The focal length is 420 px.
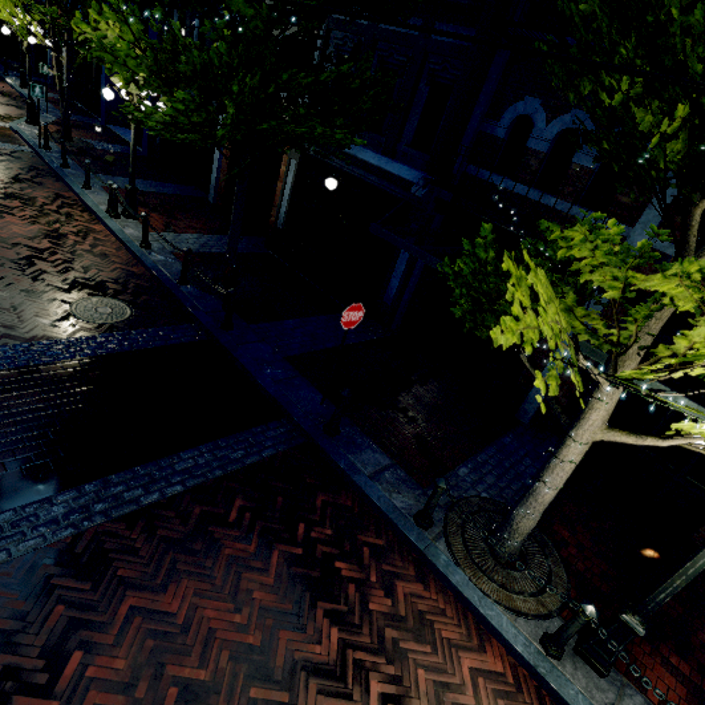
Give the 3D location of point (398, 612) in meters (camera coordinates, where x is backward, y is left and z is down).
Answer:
(-4.85, -0.54, 2.99)

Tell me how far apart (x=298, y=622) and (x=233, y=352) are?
4.85 m

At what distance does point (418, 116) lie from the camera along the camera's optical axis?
9.76m

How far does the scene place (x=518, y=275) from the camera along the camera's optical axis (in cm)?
321

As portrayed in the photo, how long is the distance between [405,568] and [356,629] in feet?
3.48

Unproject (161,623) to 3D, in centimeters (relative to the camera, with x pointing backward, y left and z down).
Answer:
(-407, 183, 259)

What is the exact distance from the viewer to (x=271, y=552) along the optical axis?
5.01 meters

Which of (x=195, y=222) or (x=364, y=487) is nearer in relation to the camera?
(x=364, y=487)

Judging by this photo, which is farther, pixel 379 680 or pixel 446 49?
pixel 446 49

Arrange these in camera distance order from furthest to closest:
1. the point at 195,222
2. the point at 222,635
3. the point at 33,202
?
the point at 195,222, the point at 33,202, the point at 222,635

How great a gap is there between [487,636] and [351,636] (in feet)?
5.56

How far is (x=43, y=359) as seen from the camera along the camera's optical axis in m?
6.59

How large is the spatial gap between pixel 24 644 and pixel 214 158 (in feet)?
49.6

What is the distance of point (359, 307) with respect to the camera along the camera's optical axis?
21.7ft

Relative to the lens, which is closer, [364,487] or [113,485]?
[113,485]

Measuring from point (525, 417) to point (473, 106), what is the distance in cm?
659

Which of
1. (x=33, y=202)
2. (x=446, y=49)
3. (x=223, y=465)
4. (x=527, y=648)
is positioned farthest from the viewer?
(x=33, y=202)

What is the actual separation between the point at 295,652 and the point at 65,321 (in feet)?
21.6

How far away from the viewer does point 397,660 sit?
14.5 feet

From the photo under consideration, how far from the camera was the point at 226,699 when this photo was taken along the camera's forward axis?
373cm

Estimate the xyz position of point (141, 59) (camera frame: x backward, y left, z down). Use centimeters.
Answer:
(-629, 306, -427)

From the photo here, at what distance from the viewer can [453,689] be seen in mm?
4328

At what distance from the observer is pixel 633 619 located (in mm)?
4481
